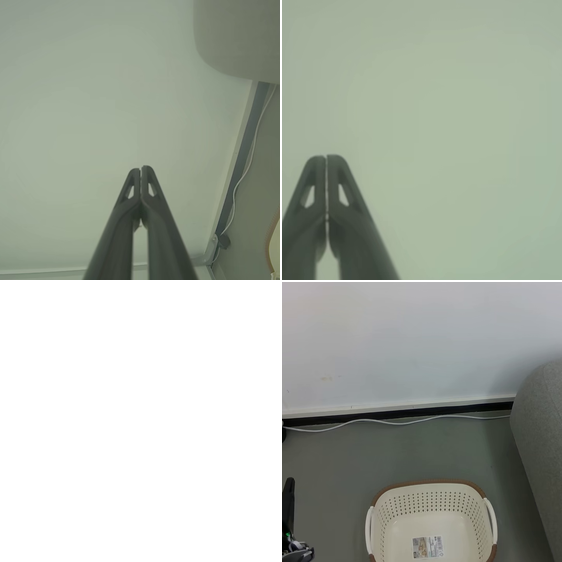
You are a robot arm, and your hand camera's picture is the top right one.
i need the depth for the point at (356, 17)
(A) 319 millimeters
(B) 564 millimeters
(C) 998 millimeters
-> (B)
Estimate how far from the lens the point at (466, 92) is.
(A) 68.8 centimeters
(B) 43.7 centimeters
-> (A)
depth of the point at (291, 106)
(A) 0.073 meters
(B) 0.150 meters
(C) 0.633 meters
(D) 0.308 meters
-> (C)
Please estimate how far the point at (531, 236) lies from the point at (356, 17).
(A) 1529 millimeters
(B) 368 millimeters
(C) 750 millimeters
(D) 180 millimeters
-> (C)
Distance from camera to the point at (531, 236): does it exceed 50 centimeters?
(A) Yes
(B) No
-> (A)
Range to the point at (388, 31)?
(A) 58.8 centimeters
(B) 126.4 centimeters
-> (A)
